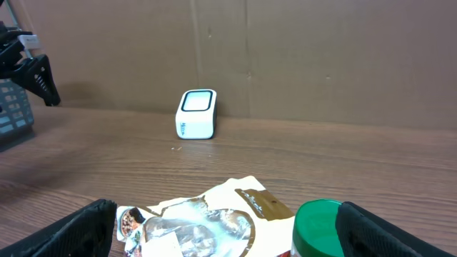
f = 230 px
Q1. Provide the 3D position vector of the green-lidded jar in the camera's frame, axes x right, y down, z forward, in mm.
A1. (77, 94, 198)

Q2. Along the camera axes (x right, y down, z forward), how far is the white barcode scanner from the camera in each direction? Give signed values in mm.
A2. (-70, -43, 559)

